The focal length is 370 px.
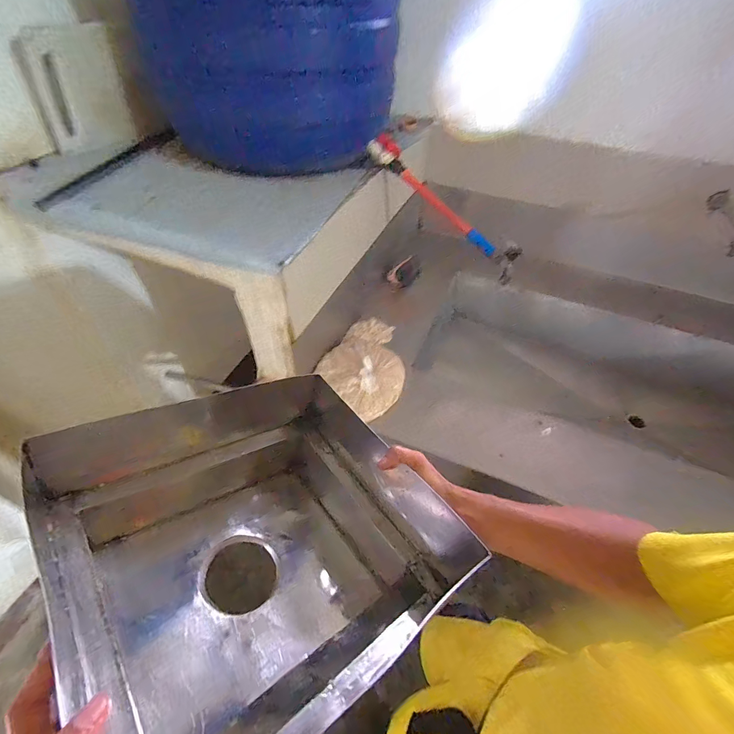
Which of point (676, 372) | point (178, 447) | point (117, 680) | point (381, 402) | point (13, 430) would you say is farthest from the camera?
point (676, 372)

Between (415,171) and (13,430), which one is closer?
(13,430)

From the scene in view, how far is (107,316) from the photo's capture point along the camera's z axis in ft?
3.767

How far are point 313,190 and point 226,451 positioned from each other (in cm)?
57.9

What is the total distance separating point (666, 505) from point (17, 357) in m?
1.609

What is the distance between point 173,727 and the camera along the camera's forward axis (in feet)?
1.167

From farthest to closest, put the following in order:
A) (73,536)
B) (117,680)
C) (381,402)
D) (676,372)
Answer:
(676,372) → (381,402) → (73,536) → (117,680)

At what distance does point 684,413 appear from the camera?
3.957 feet

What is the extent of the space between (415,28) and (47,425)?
1581 millimetres

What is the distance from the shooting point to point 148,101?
90.5 cm

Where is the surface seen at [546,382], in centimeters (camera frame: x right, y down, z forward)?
(64.2, 5.4, 131.5)

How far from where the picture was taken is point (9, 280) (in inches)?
34.91

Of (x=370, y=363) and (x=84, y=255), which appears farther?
(x=84, y=255)

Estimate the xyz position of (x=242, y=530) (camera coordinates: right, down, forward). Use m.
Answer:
(-0.184, 0.243, 0.545)

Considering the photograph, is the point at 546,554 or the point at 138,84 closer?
the point at 546,554

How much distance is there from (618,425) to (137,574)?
52.08 inches

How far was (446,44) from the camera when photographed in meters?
1.076

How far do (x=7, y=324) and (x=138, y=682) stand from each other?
0.938 metres

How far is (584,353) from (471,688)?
1135 millimetres

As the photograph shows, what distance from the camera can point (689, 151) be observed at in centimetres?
92.1

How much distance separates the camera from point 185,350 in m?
1.431

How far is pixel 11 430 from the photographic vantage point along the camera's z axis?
37.16 inches

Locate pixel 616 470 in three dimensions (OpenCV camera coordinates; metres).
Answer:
(0.614, 0.255, 0.907)
